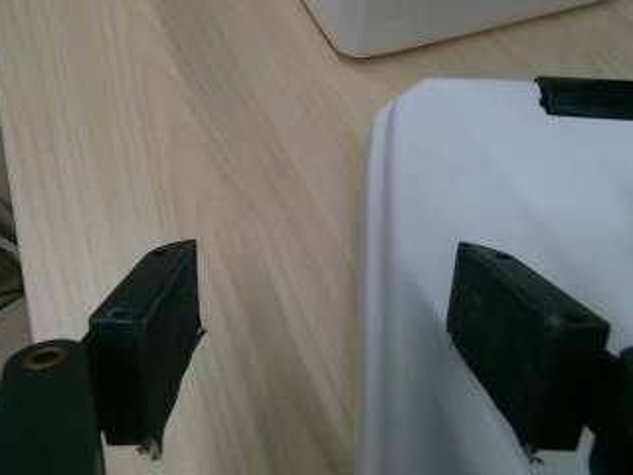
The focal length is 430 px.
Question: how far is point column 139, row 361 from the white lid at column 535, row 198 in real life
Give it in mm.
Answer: About 122 mm.

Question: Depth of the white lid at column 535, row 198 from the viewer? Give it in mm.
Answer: It's roughly 136 mm from the lens.

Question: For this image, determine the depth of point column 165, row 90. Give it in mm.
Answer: Close to 188 mm.

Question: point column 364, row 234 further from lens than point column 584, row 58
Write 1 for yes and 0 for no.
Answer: 0

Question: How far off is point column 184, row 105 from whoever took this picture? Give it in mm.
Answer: Roughly 184 mm.

